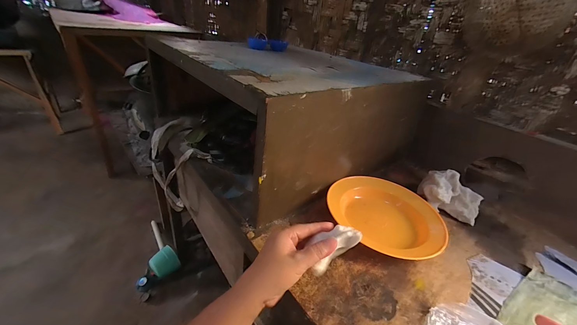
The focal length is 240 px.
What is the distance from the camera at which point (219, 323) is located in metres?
0.254

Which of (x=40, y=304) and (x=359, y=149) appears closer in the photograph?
(x=359, y=149)

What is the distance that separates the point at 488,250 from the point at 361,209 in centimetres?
24.1

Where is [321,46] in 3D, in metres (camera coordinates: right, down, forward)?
(0.151, -0.522, 1.097)

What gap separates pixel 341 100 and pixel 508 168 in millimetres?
601

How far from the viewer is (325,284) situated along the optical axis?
35.8 centimetres

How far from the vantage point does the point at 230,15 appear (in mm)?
1574

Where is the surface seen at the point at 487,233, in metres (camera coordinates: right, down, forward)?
(0.411, 0.147, 0.502)

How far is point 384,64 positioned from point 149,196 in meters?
1.515

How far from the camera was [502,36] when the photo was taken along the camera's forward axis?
1.653 feet

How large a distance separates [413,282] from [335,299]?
0.139m

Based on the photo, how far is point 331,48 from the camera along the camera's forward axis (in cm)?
103.7

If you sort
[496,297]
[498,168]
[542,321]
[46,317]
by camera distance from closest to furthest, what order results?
[542,321] < [496,297] < [498,168] < [46,317]

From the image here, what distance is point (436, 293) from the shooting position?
0.371 meters

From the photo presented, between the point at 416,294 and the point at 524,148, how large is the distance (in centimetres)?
41.5

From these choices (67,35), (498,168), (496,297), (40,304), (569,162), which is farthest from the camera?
(67,35)

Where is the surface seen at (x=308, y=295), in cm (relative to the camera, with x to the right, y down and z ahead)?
(2.9, 18.6, 33.9)

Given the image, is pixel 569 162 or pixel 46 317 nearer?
pixel 569 162

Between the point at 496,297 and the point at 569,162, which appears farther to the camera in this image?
the point at 569,162

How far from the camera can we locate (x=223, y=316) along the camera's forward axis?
0.838 feet

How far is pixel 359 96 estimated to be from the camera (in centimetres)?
43.6

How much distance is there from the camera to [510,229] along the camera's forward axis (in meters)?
0.521

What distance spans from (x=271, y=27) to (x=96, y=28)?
113.3 centimetres
